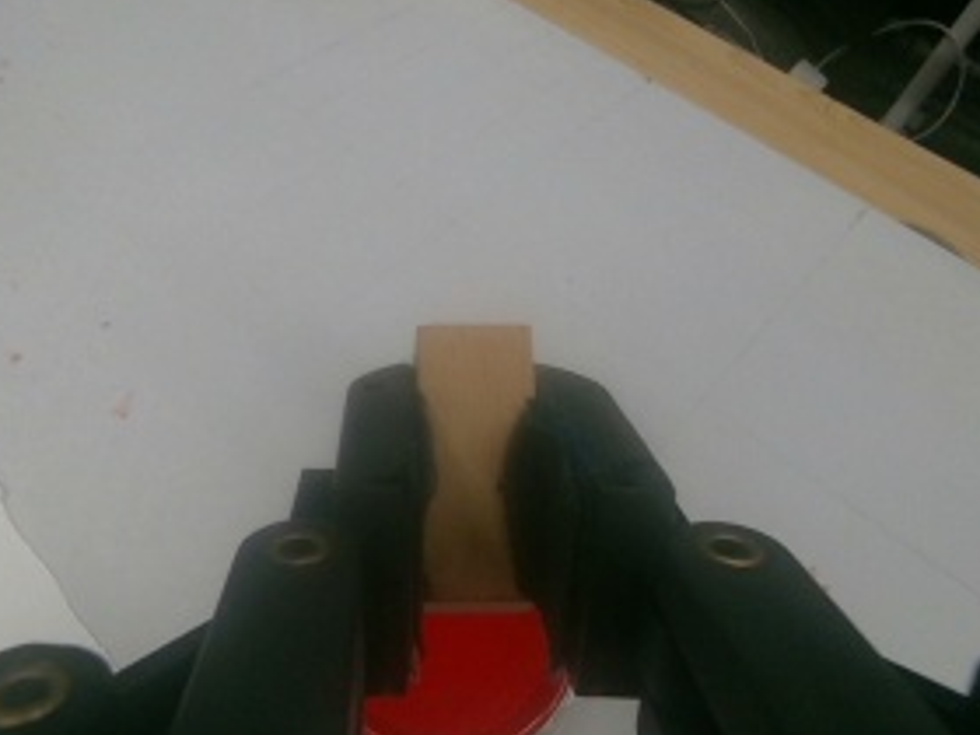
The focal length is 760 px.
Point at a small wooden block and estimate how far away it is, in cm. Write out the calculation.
Location: (474, 358)
Edge pixels: (476, 327), (476, 600)
Span in the image = 600 − 327 = 273 px
Physical span ≈ 3.4 cm
Distance from the camera = focal length × physical span ÷ span in the image = 760 × 3.4 ÷ 273 = 9.5 cm
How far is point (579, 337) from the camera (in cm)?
28.4
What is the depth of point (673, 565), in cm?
7.0
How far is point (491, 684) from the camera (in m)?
0.20
